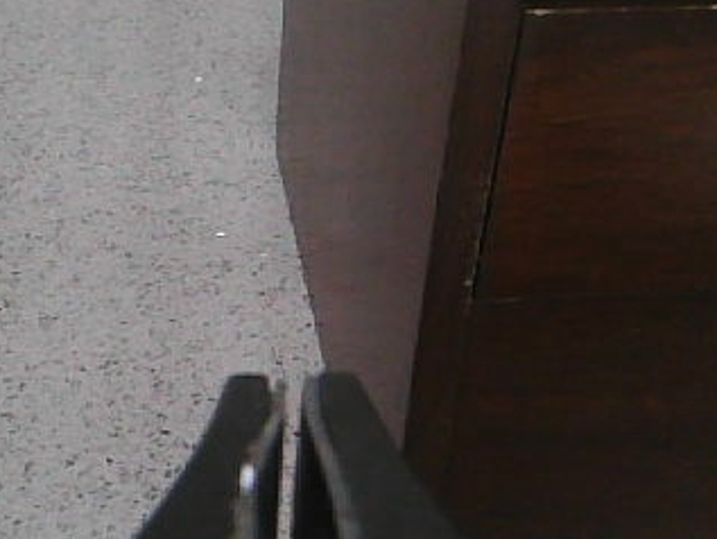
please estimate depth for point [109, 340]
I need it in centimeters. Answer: 42.6 cm
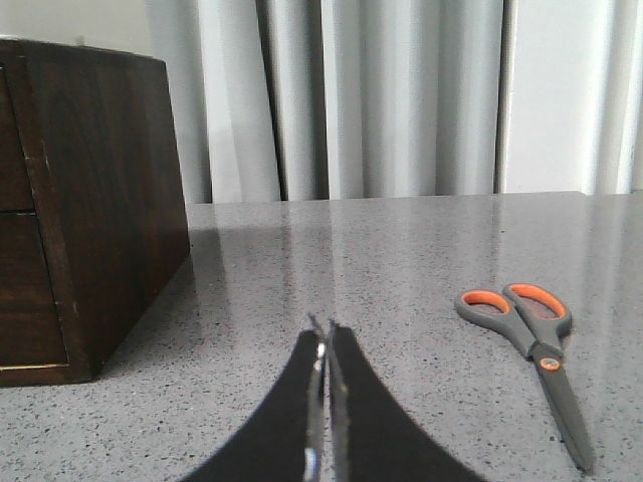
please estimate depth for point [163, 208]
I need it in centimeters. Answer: 46.0 cm
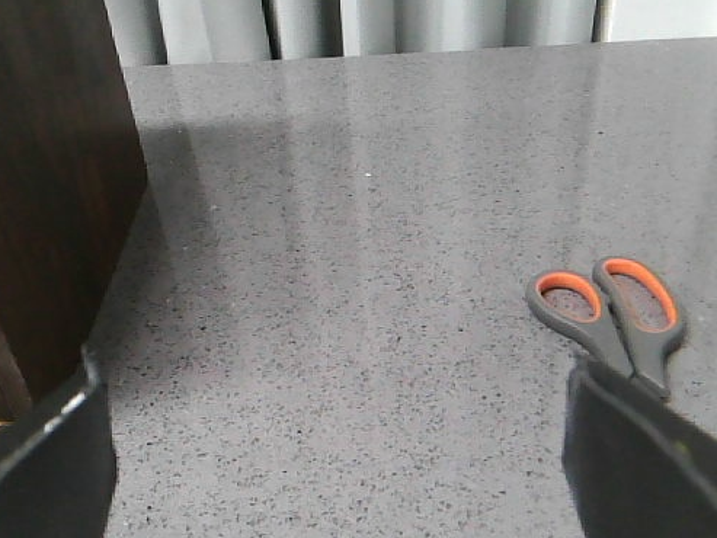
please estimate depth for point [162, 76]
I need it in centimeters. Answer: 71.0 cm
